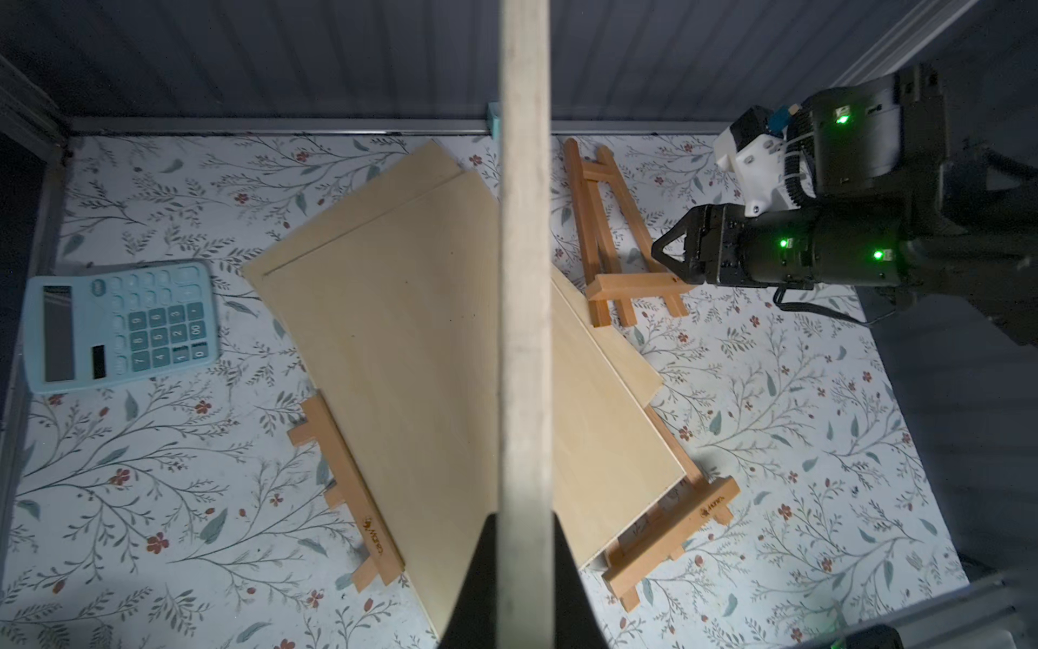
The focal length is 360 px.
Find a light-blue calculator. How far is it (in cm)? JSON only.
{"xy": [120, 326], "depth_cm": 39.5}
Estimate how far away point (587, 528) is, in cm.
38.6
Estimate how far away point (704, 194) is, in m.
0.604
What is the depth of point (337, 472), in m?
0.374
